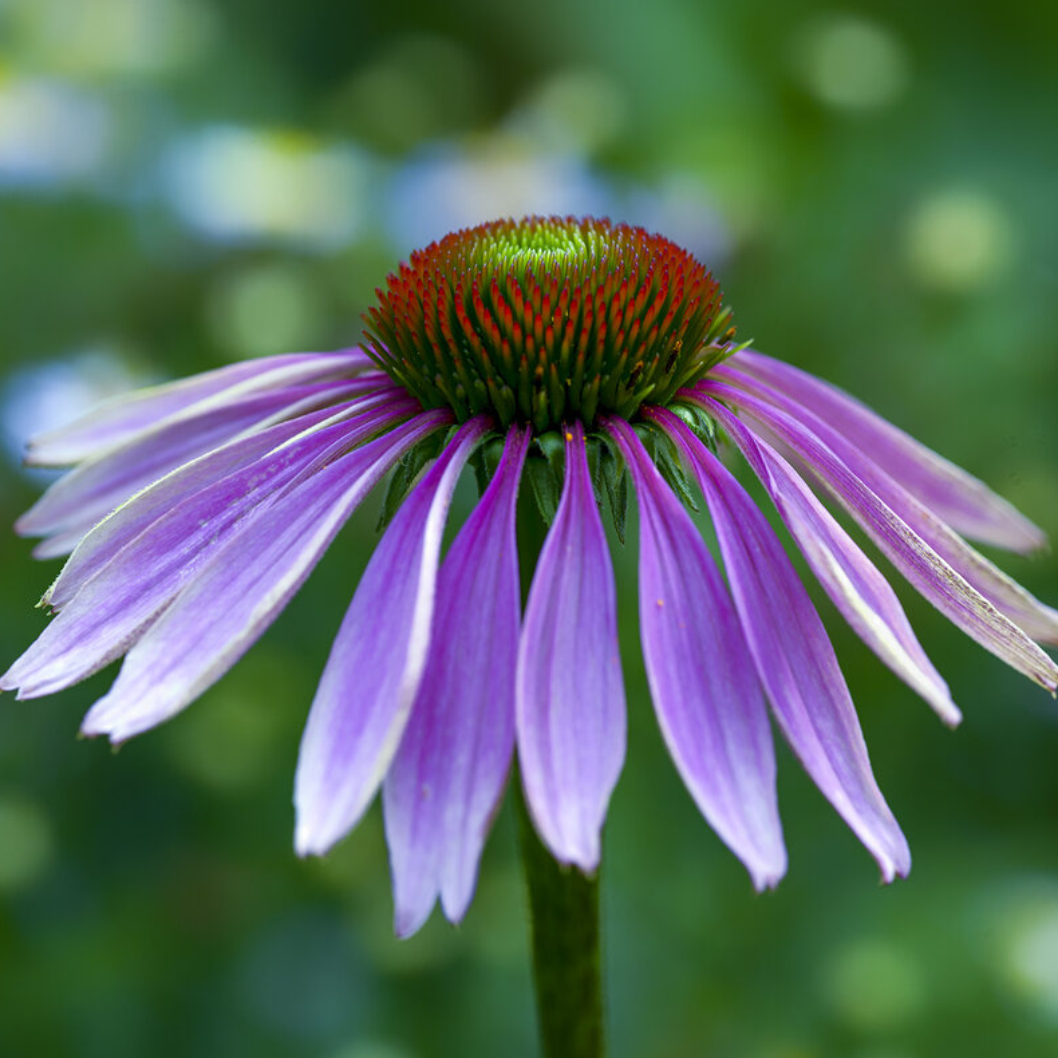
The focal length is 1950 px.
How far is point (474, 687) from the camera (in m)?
0.15
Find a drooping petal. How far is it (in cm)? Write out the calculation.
Position in the image: (458, 711)
Edges: (410, 932), (510, 430)
Size in pixels = sqrt((510 - 410)^2 + (932 - 430)^2) = 512 px
True size: about 4.0 cm
Distance = focal length * true size / size in pixels = 1950 * 4.0 / 512 = 15.2 cm
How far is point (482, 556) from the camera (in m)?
0.16
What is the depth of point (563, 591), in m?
0.16
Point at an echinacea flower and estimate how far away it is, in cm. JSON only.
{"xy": [555, 460], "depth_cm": 17.4}
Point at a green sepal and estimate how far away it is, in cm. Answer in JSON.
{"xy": [610, 481], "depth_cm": 17.4}
